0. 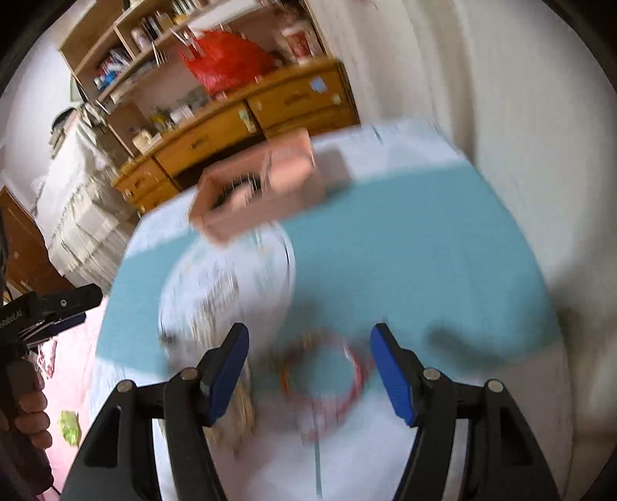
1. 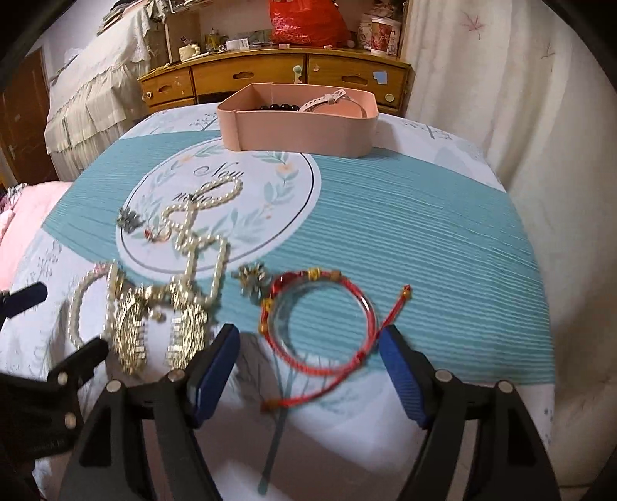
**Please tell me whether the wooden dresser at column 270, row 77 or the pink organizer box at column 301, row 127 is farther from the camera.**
the wooden dresser

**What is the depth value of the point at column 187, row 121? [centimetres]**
29.7 cm

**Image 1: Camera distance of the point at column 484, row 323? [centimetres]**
12.6 cm

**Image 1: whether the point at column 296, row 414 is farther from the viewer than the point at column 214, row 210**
no

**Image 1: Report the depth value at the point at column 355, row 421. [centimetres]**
9.8 cm

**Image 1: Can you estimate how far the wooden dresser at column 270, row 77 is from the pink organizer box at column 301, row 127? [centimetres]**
72.1 cm

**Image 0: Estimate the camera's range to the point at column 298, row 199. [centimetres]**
24.6 cm

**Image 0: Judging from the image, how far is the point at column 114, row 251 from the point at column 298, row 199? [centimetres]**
151.0 cm

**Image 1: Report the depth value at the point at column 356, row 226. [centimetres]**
16.8 cm

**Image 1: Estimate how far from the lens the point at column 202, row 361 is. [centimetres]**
7.9 cm

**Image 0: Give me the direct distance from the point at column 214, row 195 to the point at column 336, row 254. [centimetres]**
23.2 cm

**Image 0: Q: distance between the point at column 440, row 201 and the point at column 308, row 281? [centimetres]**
15.9 cm

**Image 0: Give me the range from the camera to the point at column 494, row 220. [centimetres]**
17.7 cm

